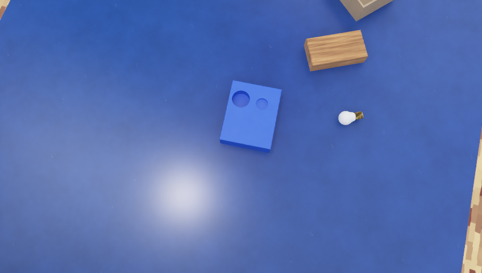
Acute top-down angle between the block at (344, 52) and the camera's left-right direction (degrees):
10
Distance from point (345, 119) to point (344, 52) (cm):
12.5
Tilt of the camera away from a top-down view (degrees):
15
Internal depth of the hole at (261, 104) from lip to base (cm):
0.4
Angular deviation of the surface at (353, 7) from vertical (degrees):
0
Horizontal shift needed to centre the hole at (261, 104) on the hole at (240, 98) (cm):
3.8
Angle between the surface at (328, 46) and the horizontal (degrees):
0
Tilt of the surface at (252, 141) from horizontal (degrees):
0
